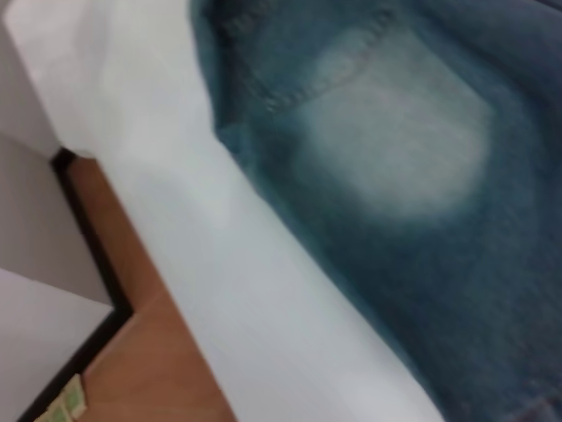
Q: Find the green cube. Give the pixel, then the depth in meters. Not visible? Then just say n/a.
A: n/a
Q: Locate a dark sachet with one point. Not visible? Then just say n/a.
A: n/a
Q: Give the depth of the point at (98, 218) relative to the camera.
A: Somewhere near 1.927 m.
